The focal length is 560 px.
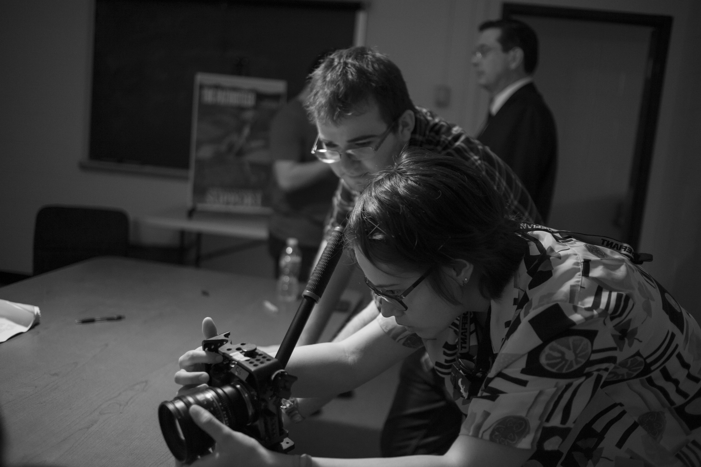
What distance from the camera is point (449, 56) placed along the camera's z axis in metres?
3.77

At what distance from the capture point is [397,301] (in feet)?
3.09

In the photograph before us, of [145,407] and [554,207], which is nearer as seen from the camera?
[145,407]

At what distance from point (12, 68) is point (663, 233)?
4.82 meters

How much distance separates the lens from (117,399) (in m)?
1.16

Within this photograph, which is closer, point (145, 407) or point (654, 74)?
point (145, 407)

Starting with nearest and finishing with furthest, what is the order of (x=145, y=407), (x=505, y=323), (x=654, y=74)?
(x=505, y=323)
(x=145, y=407)
(x=654, y=74)

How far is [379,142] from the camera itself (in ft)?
4.42

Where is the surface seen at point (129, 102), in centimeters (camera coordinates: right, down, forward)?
(-165, -98, 417)

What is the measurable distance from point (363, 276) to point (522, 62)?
1.90 meters

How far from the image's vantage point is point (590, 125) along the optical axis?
397cm

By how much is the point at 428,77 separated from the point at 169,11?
192 centimetres

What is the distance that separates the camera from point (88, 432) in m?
1.01

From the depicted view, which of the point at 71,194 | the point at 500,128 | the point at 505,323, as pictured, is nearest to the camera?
the point at 505,323

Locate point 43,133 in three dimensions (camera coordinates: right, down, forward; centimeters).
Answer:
(-237, -77, 432)

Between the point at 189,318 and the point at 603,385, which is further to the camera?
the point at 189,318

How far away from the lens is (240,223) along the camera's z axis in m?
3.62

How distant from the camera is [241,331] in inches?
66.2

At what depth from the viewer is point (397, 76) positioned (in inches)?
55.8

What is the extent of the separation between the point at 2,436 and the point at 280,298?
5.26 ft

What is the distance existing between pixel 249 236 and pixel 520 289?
2.65 meters

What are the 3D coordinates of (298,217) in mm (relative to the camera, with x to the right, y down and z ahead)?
(-264, -83, 2840)

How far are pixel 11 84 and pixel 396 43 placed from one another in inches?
117
